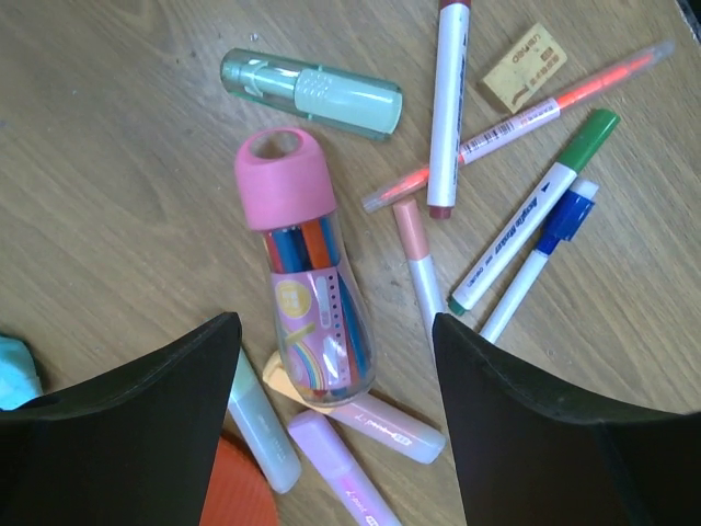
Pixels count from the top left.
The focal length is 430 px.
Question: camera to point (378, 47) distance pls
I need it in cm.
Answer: Around 20.1 centimetres

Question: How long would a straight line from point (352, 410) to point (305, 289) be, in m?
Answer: Around 0.093 metres

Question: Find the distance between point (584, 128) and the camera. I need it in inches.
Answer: Around 8.1 inches

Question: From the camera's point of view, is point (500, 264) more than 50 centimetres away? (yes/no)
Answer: No

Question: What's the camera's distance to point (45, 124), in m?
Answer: Around 0.218 metres

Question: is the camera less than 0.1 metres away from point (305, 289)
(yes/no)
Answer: No

